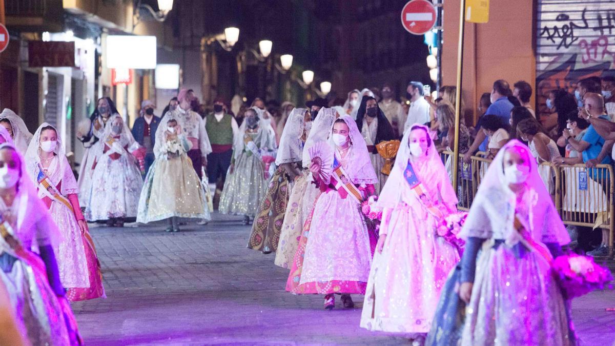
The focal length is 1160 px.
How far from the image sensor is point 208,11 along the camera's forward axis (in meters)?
46.4

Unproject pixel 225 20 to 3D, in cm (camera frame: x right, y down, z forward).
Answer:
(-348, -647, 4906)

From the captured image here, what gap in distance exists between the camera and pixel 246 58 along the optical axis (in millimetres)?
55312

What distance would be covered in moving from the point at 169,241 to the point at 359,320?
6.89 metres

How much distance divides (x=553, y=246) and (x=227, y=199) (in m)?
12.7

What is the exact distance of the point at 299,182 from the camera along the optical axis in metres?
12.4

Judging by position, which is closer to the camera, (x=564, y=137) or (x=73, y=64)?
(x=564, y=137)

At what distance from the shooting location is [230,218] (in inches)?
778

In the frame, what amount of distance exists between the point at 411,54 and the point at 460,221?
68492 millimetres

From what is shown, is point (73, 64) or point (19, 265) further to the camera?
point (73, 64)

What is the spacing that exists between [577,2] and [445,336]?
12455 millimetres

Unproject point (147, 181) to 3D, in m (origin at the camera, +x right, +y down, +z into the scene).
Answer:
(-2.41, 0.13, 17.42)

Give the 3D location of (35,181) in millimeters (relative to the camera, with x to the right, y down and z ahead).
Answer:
(-2328, 70, 9906)

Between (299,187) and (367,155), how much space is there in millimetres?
2133

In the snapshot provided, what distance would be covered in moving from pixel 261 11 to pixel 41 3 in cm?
3493

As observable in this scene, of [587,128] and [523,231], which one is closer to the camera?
[523,231]

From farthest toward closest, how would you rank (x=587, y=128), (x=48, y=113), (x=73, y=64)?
(x=48, y=113) > (x=73, y=64) > (x=587, y=128)

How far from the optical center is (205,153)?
61.8 feet

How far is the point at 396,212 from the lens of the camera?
8352mm

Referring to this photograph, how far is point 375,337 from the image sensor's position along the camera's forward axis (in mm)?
8602

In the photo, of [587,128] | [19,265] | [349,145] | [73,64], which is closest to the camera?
[19,265]

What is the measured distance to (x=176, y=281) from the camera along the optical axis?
11844 mm

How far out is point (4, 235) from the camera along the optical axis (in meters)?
6.29
